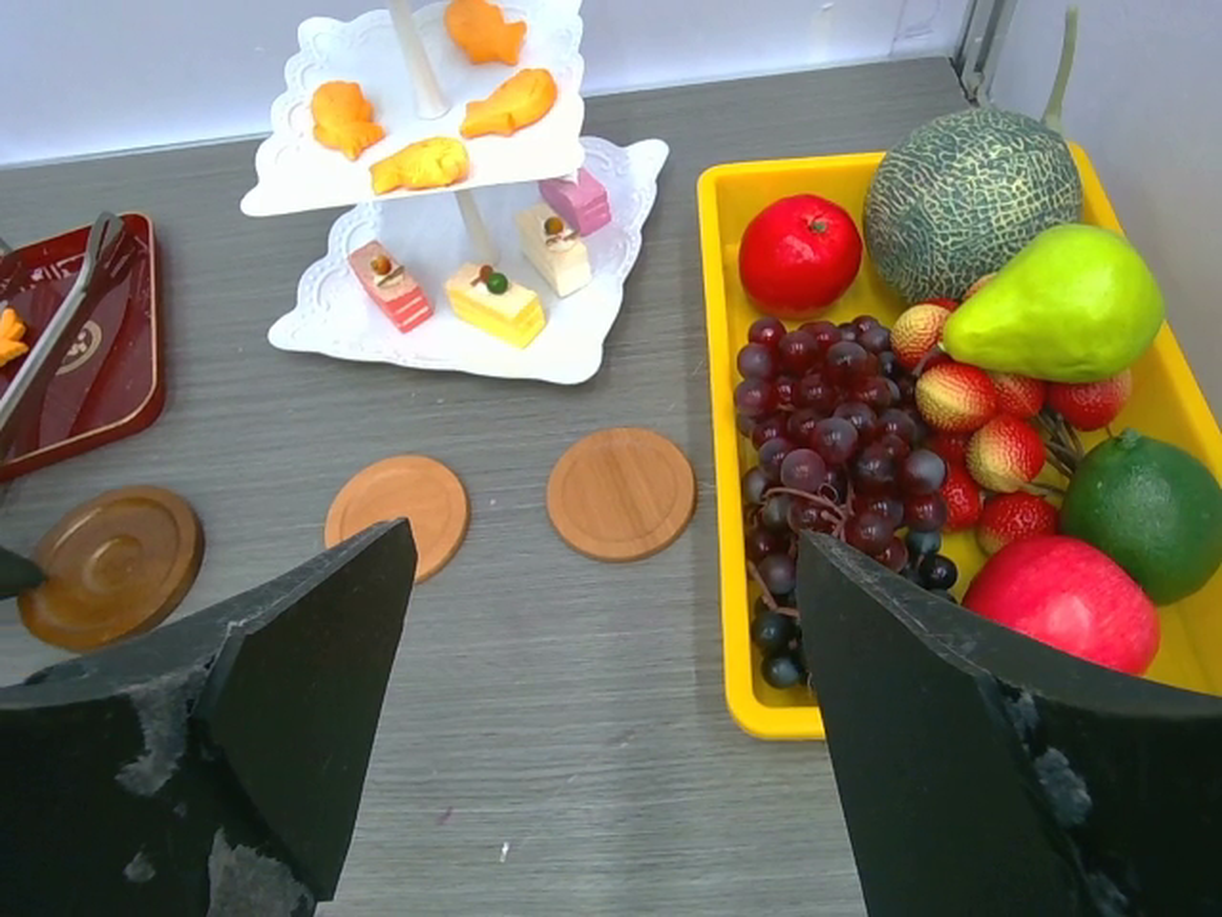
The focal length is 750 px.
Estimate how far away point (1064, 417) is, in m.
0.389
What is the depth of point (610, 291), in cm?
51.7
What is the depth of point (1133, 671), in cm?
31.3
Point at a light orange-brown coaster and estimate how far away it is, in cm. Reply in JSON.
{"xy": [417, 488], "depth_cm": 46.5}
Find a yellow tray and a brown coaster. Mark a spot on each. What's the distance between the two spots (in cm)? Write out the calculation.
Yellow tray: at (1169, 409), depth: about 37.6 cm
Brown coaster: at (621, 488), depth: about 45.0 cm
Difference across the image: about 28.1 cm
Depth difference = 45.0 - 37.6 = 7.4 cm
Straight-line distance = sqrt(difference across the image^2 + depth difference^2) = sqrt(28.1^2 + 7.4^2) = 29.1 cm
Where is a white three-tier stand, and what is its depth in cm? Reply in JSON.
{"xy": [417, 81], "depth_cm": 43.7}
